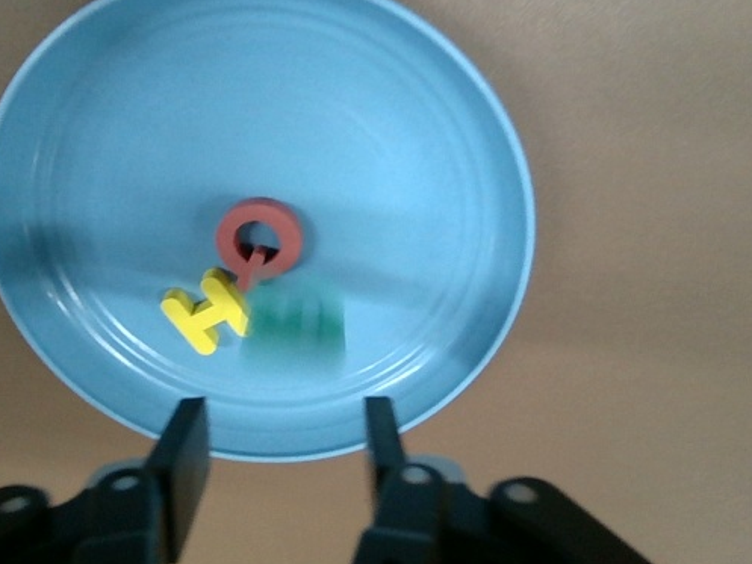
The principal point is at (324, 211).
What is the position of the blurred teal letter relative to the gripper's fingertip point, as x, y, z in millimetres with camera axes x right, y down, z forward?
(0, -13, 79)
